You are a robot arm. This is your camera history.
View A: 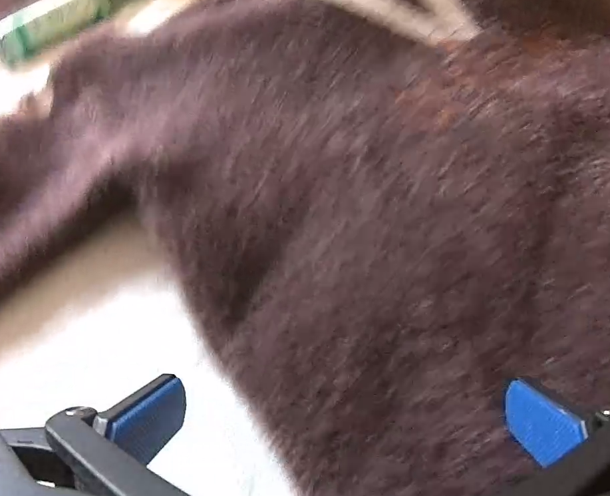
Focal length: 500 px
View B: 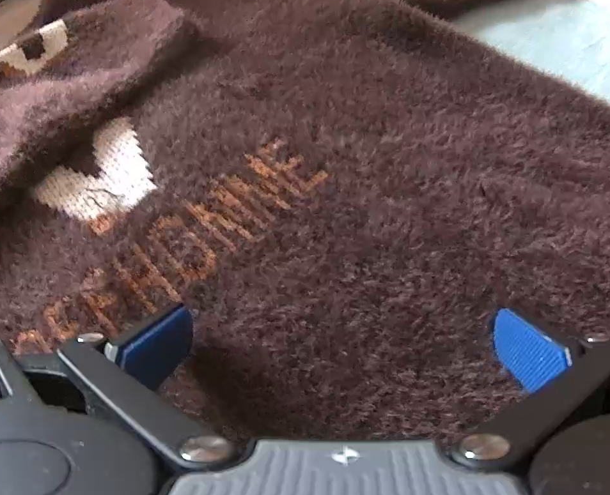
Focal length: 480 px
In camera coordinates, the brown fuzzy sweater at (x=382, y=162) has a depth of 8 inches.
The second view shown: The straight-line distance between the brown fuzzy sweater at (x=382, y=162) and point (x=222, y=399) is 5 inches.
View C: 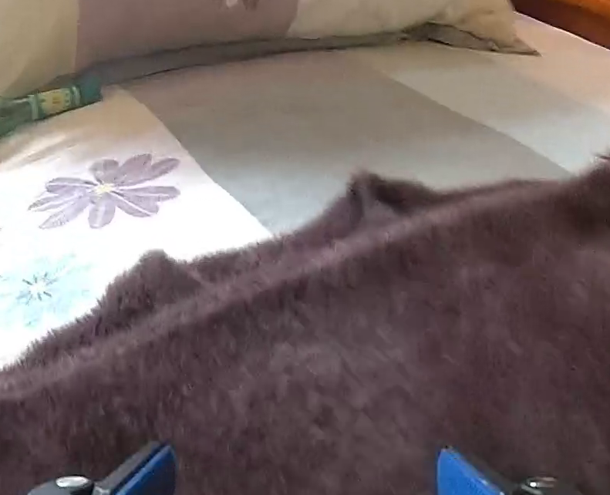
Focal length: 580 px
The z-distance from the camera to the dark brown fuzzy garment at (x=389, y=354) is 8 inches.
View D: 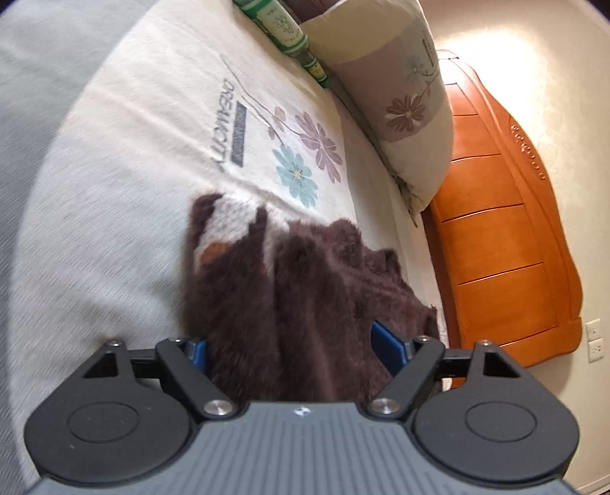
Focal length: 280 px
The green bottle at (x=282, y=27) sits 12 inches from the camera.
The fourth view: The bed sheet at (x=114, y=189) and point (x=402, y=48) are 23 inches apart.
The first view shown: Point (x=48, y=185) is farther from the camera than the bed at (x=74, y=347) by 2 inches.
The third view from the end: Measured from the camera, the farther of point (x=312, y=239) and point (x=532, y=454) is point (x=312, y=239).
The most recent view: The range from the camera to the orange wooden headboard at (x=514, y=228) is 34 inches.
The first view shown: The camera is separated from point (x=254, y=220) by 8 inches.
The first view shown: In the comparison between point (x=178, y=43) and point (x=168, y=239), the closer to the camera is point (x=168, y=239).
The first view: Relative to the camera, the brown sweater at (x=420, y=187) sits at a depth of 8 inches.
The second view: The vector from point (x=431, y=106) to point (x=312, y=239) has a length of 4 inches.
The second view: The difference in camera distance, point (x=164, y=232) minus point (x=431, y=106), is -2 inches.
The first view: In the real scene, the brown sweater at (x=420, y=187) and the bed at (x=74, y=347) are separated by 7 inches, point to point.
